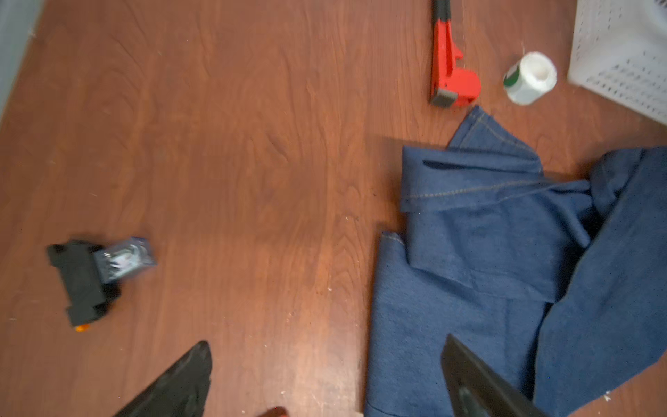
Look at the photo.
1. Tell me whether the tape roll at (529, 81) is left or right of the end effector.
right
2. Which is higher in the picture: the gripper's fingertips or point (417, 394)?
the gripper's fingertips
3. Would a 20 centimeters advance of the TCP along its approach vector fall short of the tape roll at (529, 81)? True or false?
true
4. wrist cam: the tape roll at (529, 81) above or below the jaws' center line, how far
9.8 centimeters up
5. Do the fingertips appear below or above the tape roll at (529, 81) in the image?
below
